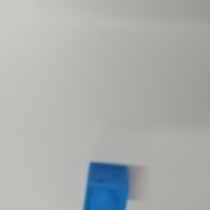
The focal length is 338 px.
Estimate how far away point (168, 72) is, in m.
0.433
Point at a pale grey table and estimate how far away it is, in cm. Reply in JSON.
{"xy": [164, 53], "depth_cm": 42.6}
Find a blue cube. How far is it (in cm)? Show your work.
Pixel: (107, 193)
Edge pixels: (85, 190), (127, 195)
Size in pixels = √((127 - 85)² + (195 - 190)²) = 42 px
Physical size ≈ 5.3 cm
Distance = focal length · physical size / size in pixels = 338 · 5.3 / 42 = 42.7 cm
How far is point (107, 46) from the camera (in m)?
0.421
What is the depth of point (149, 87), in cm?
43.8
